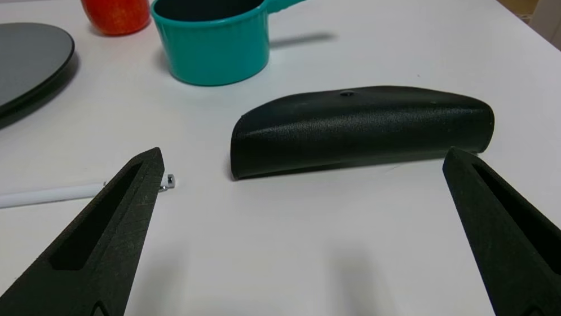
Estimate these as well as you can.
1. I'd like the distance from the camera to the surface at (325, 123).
24.1cm
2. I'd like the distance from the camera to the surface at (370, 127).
24.3cm
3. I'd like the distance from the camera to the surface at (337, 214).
22.7cm
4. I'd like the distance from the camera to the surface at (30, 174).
26.6cm
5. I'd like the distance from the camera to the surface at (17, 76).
36.6cm
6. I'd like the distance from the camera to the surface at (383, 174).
25.3cm
